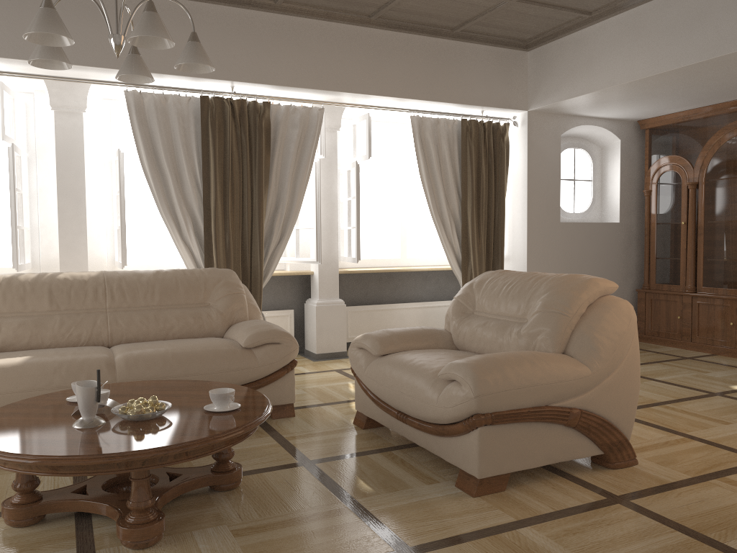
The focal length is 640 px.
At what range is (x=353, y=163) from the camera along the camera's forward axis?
19.0 ft

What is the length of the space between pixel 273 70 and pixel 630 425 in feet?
11.9

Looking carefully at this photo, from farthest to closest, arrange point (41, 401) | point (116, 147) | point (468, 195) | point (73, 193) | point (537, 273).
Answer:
point (468, 195) > point (116, 147) > point (73, 193) > point (537, 273) > point (41, 401)

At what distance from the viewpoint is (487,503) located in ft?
8.57

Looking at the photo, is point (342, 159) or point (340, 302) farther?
point (342, 159)

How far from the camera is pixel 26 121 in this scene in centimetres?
516

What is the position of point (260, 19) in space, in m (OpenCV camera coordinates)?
(-0.84, -1.99, 4.92)

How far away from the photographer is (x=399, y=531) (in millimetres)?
2368

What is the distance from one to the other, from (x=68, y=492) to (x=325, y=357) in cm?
336

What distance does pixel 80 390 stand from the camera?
2380 mm

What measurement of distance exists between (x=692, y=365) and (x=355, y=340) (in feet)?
10.9

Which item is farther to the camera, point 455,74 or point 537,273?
point 455,74

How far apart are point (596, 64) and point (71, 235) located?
443cm

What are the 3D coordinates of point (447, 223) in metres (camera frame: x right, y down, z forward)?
(0.74, -0.49, 5.95)

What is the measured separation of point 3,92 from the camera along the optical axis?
4.63 metres

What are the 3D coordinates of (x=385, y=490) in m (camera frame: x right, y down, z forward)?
(0.07, 0.93, 2.76)

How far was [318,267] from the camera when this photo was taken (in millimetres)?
5802

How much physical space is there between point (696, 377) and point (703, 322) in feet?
4.31

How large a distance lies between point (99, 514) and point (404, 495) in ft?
3.98

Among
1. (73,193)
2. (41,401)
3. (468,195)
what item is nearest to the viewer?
(41,401)

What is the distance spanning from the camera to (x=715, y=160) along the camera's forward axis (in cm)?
591

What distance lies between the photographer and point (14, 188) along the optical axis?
454cm

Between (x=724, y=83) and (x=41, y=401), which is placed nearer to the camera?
(x=41, y=401)
